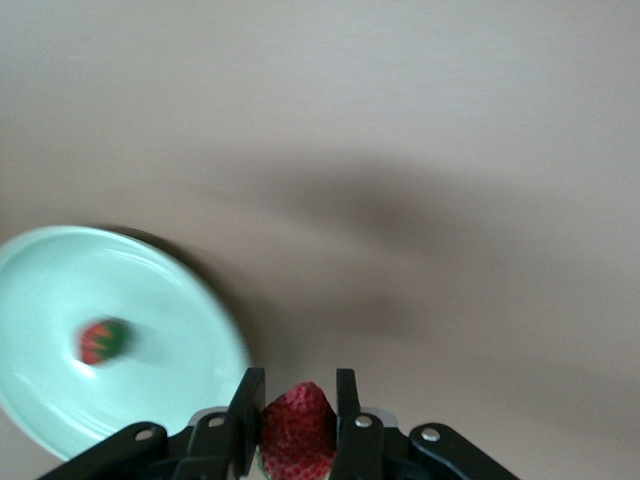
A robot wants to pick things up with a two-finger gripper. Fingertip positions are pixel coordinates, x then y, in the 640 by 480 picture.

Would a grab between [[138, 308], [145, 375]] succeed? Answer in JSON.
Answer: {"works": false, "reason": "misses"}

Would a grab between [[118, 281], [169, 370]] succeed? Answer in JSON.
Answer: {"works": false, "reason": "misses"}

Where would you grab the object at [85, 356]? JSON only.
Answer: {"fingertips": [[82, 310], [131, 366]]}

